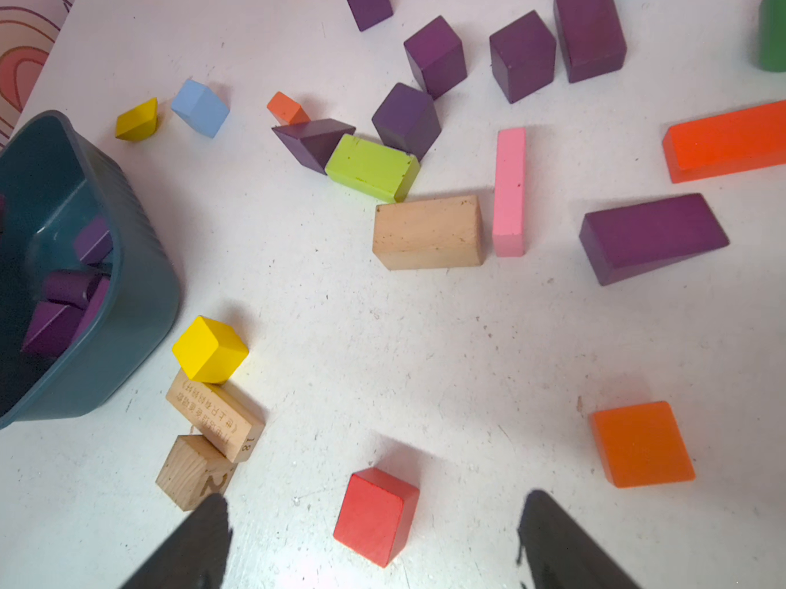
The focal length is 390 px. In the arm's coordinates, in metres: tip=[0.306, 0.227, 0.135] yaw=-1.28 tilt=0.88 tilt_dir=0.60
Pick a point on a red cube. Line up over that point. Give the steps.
Red cube: pixel (376, 515)
Spot straight below the gripper: (458, 480)
Offset right in the image: about -0.037 m
Offset up in the image: about -0.014 m
Image right, in the arm's axes = (cos(yaw), sin(yaw)) = (cos(-1.28), sin(-1.28)) = (0.287, -0.958)
Image up, in the arm's axes = (-sin(yaw), cos(yaw)) = (0.958, 0.287)
Move = offset right * image right + offset up * image up = -0.037 * (0.287, -0.958) + (-0.014) * (0.958, 0.287) = (-0.024, 0.031) m
New position = tip + move = (0.306, 0.227) + (-0.024, 0.031) = (0.282, 0.258) m
Length of the move = sqrt((-0.024)^2 + 0.031^2) = 0.039 m
Lined up before moving (within 0.02 m)? 0.039 >= 0.02, so no
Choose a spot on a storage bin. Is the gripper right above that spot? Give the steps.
Storage bin: pixel (127, 333)
Spot straight below the gripper: (458, 480)
Offset right in the image: about -0.219 m
Offset up in the image: about 0.085 m
Image right, in the arm's axes = (cos(yaw), sin(yaw)) = (cos(-1.28), sin(-1.28)) = (0.287, -0.958)
Image up, in the arm's axes = (-sin(yaw), cos(yaw)) = (0.958, 0.287)
Move = offset right * image right + offset up * image up = -0.219 * (0.287, -0.958) + 0.085 * (0.958, 0.287) = (0.019, 0.234) m
New position = tip + move = (0.306, 0.227) + (0.019, 0.234) = (0.325, 0.461) m
Length of the move = sqrt(0.019^2 + 0.234^2) = 0.235 m
Lined up (within 0.02 m)? 0.235 >= 0.02, so no
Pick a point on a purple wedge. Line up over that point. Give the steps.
Purple wedge: pixel (651, 236)
Spot straight below the gripper: (458, 480)
Offset right in the image: about 0.105 m
Offset up in the image: about 0.106 m
Image right, in the arm's axes = (cos(yaw), sin(yaw)) = (cos(-1.28), sin(-1.28)) = (0.287, -0.958)
Image up, in the arm's axes = (-sin(yaw), cos(yaw)) = (0.958, 0.287)
Move = offset right * image right + offset up * image up = 0.105 * (0.287, -0.958) + 0.106 * (0.958, 0.287) = (0.132, -0.070) m
New position = tip + move = (0.306, 0.227) + (0.132, -0.070) = (0.438, 0.157) m
Length of the move = sqrt(0.132^2 + (-0.070)^2) = 0.149 m
Lined up before moving (within 0.02 m)? 0.149 >= 0.02, so no
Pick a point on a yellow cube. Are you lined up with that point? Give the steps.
Yellow cube: pixel (211, 348)
Spot straight below the gripper: (458, 480)
Offset right in the image: about -0.151 m
Offset up in the image: about 0.072 m
Image right, in the arm's axes = (cos(yaw), sin(yaw)) = (cos(-1.28), sin(-1.28)) = (0.287, -0.958)
Image up, in the arm's axes = (-sin(yaw), cos(yaw)) = (0.958, 0.287)
Move = offset right * image right + offset up * image up = -0.151 * (0.287, -0.958) + 0.072 * (0.958, 0.287) = (0.026, 0.165) m
New position = tip + move = (0.306, 0.227) + (0.026, 0.165) = (0.332, 0.392) m
Length of the move = sqrt(0.026^2 + 0.165^2) = 0.167 m
Lined up (within 0.02 m)? 0.167 >= 0.02, so no
